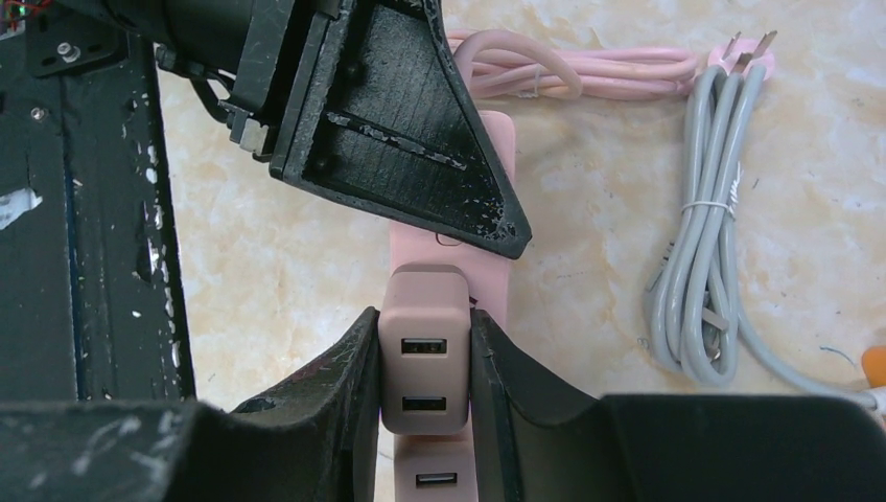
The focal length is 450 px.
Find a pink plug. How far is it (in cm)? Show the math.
Position in the image: (746, 52)
Edges: (711, 52), (773, 55)
Span in the image = √((773 - 711)² + (55 - 52)²) = 62 px
Real span ≈ 3.6 cm
Distance from the camera = focal length · real span / span in the image = 450 · 3.6 / 62 = 26.1 cm
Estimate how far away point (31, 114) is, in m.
0.319
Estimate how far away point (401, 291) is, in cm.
13.2
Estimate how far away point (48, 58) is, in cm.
32.9
